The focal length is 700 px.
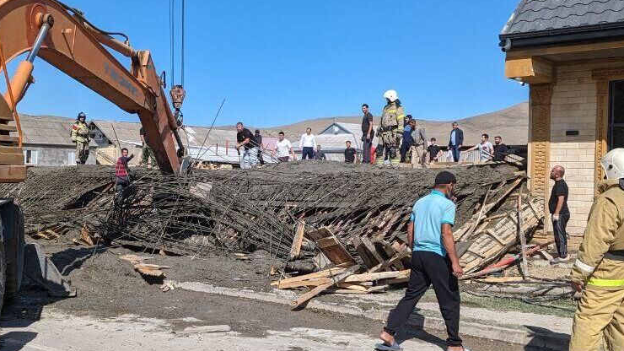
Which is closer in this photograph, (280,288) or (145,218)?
(280,288)

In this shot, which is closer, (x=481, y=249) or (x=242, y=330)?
(x=242, y=330)

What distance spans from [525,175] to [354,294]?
5.42m

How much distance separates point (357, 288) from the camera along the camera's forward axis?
9915mm

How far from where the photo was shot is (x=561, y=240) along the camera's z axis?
12.3 metres

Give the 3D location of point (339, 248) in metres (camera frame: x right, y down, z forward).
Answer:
(0.40, 1.09, 10.53)

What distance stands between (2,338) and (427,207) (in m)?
4.52

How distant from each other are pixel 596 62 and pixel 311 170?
6.51m

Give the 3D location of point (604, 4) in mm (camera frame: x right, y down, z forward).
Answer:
(4793, -2816, 11884)

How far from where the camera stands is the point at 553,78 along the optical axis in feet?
42.4

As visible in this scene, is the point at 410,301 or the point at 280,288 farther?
the point at 280,288

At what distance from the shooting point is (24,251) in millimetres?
9280

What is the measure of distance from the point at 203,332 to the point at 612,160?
14.7 ft

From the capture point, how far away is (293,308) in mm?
9247

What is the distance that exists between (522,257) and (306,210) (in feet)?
14.0

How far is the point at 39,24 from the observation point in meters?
8.88

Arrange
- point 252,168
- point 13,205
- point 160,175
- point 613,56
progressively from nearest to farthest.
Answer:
1. point 13,205
2. point 613,56
3. point 160,175
4. point 252,168

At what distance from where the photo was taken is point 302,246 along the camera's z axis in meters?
11.9

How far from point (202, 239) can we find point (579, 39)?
7.52m

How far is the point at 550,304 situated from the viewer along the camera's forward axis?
31.2 ft

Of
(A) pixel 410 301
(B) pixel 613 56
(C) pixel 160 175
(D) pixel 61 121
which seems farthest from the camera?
(D) pixel 61 121

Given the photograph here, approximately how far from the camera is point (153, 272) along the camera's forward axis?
10.4m

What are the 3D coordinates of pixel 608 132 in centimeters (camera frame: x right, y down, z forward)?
(514, -76, 1262)
